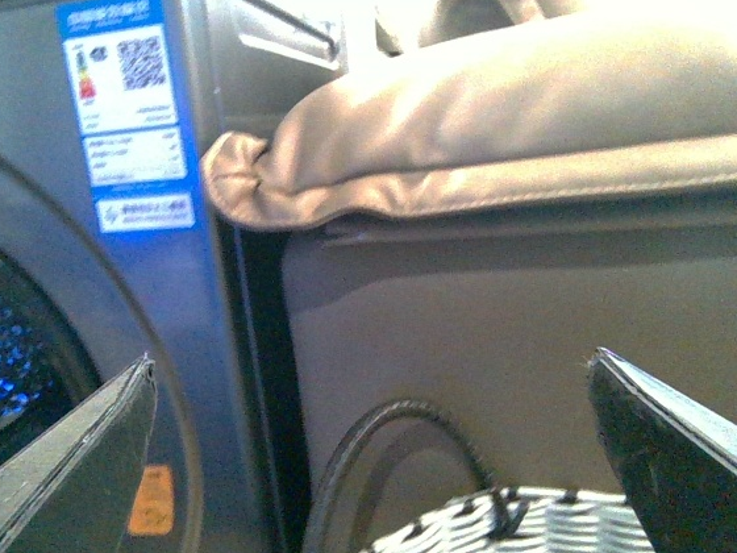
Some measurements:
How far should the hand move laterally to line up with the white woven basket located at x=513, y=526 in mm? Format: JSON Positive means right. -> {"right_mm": 113}
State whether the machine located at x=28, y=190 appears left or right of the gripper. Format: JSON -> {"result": "left"}
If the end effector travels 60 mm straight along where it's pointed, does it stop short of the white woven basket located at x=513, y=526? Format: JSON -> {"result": true}
